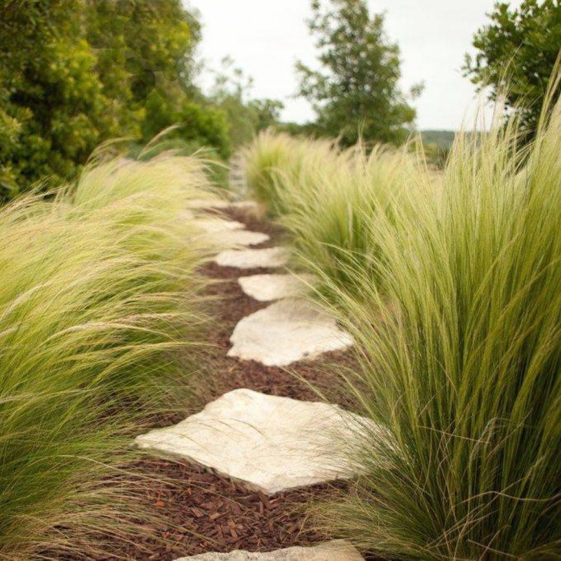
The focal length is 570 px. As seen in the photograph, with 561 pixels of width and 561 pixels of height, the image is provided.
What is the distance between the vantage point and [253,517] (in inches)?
63.1

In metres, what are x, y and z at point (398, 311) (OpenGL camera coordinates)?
(0.30, -0.08, -1.45)

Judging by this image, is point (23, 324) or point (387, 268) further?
point (387, 268)

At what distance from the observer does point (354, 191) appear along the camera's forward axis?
3.19 metres

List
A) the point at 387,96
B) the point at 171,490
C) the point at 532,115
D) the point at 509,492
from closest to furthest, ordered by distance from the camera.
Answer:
the point at 509,492 < the point at 171,490 < the point at 532,115 < the point at 387,96

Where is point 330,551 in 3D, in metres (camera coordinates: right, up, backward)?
(0.12, -0.66, -1.39)

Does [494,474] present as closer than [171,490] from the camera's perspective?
Yes

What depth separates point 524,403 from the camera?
1154 millimetres

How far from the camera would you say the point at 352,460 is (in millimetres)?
1518

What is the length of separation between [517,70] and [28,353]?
2441 millimetres

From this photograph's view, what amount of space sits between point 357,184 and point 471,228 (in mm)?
1944

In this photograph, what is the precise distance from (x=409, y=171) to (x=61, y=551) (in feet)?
5.19

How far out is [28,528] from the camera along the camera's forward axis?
4.24 ft

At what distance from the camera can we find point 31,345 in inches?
54.0

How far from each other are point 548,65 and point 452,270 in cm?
188

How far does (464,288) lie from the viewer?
1325 mm

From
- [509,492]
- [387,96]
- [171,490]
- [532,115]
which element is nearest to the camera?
[509,492]

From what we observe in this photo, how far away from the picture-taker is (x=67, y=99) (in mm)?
4152

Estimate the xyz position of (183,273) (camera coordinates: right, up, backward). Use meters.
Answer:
(-0.46, 0.03, -2.72)

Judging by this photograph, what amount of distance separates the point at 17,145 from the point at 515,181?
2.83 metres

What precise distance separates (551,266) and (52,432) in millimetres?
1205

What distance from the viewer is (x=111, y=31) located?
19.2 feet

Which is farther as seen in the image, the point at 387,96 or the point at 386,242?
the point at 387,96
